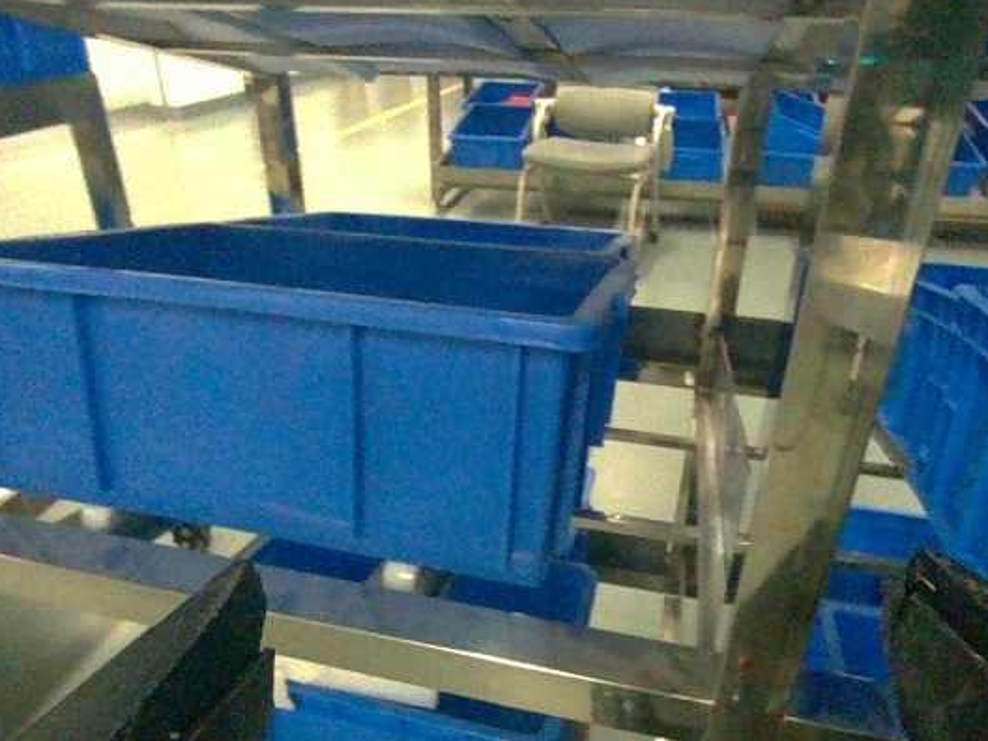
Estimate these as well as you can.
Prompt: How far is the large deep-blue plastic crate at <373, 395> in front of your fingers, counting only the gripper's forward direction? (Unit: cm)
Response: 32.4

Prompt: Determine the left-right offset of the large deep-blue plastic crate at <373, 395> from the fingertips. (Unit: cm)
Response: left by 9.4

